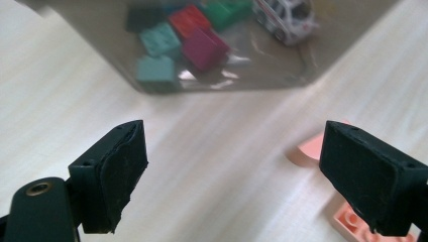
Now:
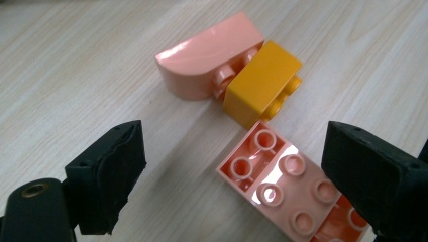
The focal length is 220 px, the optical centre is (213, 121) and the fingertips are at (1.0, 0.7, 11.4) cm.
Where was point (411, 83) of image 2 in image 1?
out of view
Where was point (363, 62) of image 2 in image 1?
[421, 146]
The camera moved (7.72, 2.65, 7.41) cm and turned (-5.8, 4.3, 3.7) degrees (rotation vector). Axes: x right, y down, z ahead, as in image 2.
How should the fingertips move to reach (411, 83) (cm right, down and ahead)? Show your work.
Match in image 1: out of view, so can't triangulate
Depth by eye ≈ 13.2 cm
Right of the camera = (x - centre x) * depth / focal length = (411 - 213) * 13.2 / 220 = 11.9 cm
Down from the camera = (y - centre y) * depth / focal length = (83 - 121) * 13.2 / 220 = -2.3 cm
From the fingertips = (right, down, depth) - fingertips = (11.9, -2.3, 13.2) - (1.0, 0.7, 11.4) = (10.9, -3.0, 1.8) cm
Between the fingers? no
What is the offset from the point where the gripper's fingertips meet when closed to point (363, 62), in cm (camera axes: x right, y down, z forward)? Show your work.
Match in image 1: (421, 146)
Lens distortion: small
Corrected for the turn = (421, 146) rotated by (5.8, -4.3, -3.7) degrees = (392, 111)
Parallax in y = 111 - 62 = 49 px
Pixels from centre = 111 - 121 = -10 px
Depth = (focal length * move down - pixels from centre * move ahead) / parallax = (220 * 2.65 - (-10) * 7.41) / 49 = (583 - (-74.1)) / 49 = 657.1 / 49 = 13.4 cm
Right of the camera ≈ 9.3 cm
Down from the camera ≈ -3.7 cm
From the fingertips = (right, down, depth) - fingertips = (9.3, -3.7, 13.4) - (1.0, 0.7, 11.4) = (8.3, -4.4, 2.0) cm
Between the fingers? no
